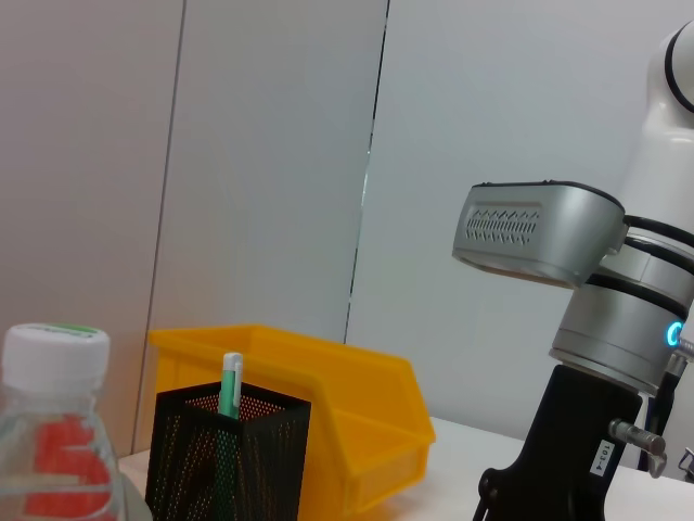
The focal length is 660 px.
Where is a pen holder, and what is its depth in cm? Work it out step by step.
Pixel: (220, 467)
Opposite edges: (151, 452), (305, 452)
Span in pixels = 305 - 151 = 154 px
True span ≈ 9.6 cm
Depth = focal length × true span / span in pixels = 660 × 9.6 / 154 = 41.1 cm
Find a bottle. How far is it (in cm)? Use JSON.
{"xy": [59, 469], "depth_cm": 21.6}
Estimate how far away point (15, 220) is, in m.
0.47
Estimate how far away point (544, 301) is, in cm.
84.5
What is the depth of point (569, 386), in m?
0.37
